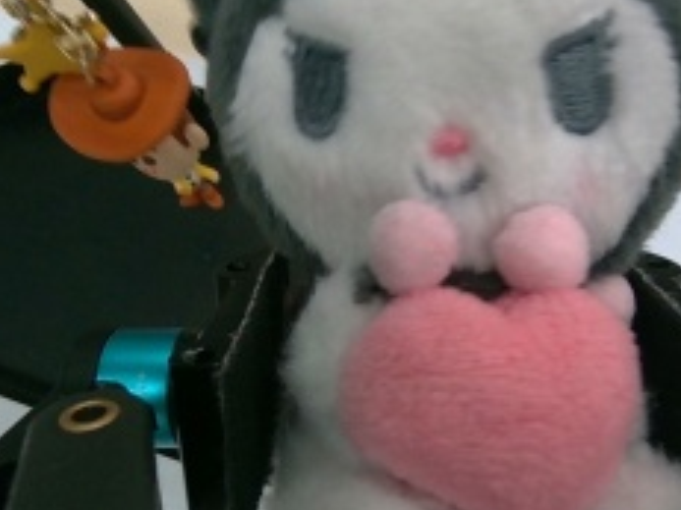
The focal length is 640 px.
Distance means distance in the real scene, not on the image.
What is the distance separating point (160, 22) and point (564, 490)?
36.3 cm

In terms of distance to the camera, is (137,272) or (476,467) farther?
(137,272)

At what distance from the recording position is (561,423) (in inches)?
2.48

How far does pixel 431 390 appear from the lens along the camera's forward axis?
6.4 centimetres

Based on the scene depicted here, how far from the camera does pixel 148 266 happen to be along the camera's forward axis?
30.2 centimetres

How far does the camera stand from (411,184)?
0.235 feet

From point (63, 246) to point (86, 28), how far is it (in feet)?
0.548

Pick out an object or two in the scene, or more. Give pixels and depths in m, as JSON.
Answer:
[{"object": "plush toy", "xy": [455, 213], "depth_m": 0.072}]

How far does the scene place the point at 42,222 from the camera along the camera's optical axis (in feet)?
1.048

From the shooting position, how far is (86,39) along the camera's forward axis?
0.169 meters

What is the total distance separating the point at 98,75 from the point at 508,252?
0.469 feet

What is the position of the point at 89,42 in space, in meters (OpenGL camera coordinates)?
(-0.064, 0.055, -0.170)

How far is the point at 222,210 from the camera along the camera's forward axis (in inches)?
11.97

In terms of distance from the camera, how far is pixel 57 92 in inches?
7.15

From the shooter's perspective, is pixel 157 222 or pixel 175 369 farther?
pixel 157 222

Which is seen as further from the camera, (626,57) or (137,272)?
(137,272)

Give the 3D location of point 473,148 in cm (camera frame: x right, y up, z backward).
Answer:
(1.5, 1.2, -7.0)
